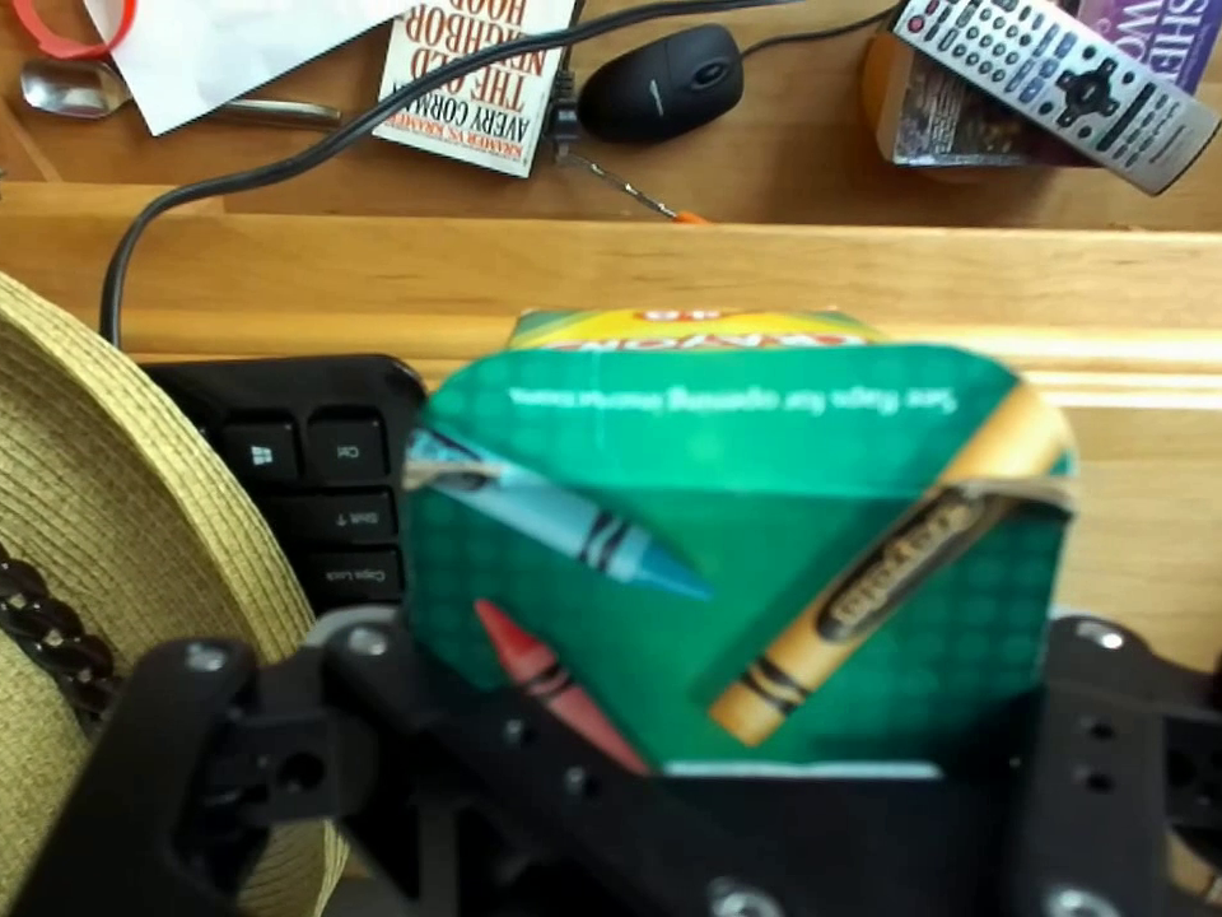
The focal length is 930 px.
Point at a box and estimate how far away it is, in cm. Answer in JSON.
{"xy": [735, 536], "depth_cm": 9.9}
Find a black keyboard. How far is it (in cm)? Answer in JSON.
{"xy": [304, 418], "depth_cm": 25.0}
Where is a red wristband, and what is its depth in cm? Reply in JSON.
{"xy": [61, 49], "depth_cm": 59.4}
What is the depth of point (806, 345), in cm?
9.9
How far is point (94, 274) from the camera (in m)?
0.296
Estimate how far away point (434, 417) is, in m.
0.106
